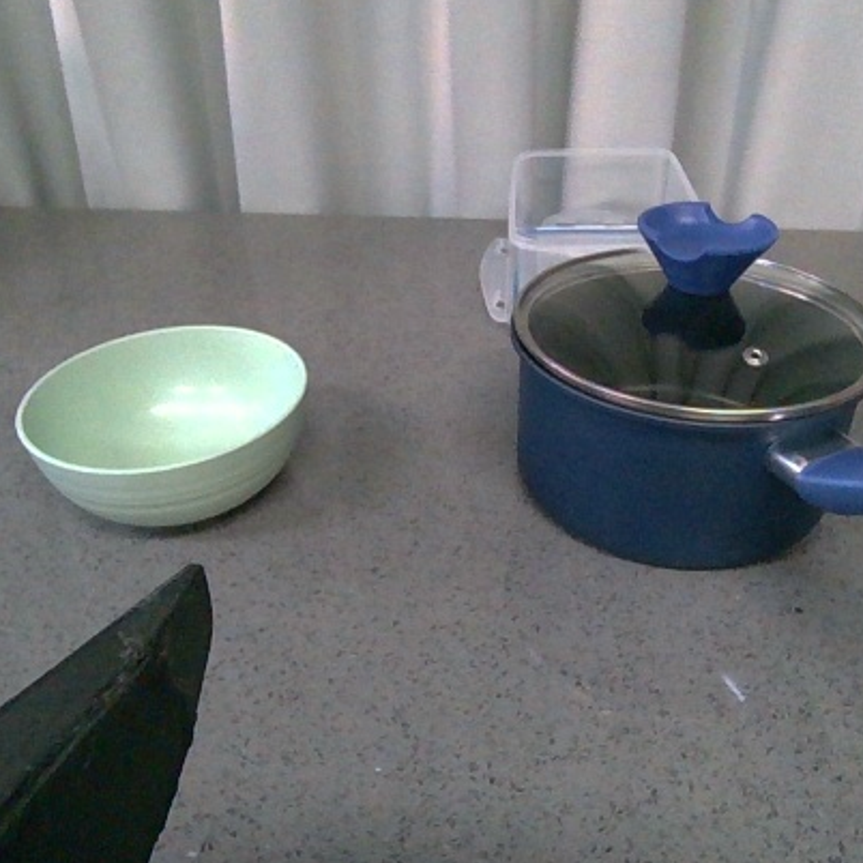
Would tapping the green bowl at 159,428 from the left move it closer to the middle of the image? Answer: yes
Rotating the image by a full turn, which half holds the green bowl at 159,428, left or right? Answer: left
